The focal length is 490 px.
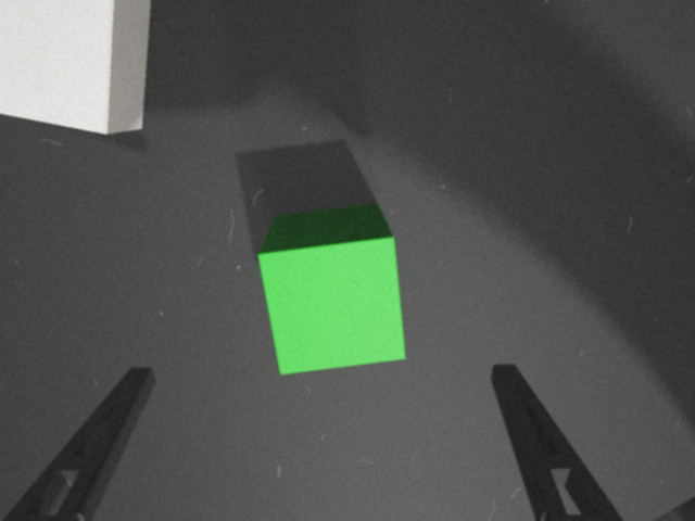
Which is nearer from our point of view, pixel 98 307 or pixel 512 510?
pixel 98 307

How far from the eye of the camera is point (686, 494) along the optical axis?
0.282 metres

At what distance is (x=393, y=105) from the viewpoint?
20.8cm

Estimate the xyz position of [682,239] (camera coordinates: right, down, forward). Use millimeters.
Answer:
(160, -10, 232)

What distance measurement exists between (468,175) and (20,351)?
23.0 centimetres

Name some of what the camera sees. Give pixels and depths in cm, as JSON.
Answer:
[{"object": "block", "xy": [332, 289], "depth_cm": 17.1}]

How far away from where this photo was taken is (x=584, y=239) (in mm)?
231

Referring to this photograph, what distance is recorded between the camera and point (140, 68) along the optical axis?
0.636 feet

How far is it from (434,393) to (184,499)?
150 mm

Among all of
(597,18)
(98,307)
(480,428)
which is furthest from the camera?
(480,428)

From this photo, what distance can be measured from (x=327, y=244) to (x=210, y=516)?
19.6cm

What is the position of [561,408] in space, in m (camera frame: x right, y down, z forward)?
(0.114, 0.079, 0.260)

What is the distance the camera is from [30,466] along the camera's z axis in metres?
0.258

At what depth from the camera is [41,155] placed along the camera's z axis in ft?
0.686

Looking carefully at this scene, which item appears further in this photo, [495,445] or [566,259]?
[495,445]

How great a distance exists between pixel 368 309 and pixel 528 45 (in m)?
0.130

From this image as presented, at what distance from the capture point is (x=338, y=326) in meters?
0.175

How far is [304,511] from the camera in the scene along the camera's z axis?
0.902ft
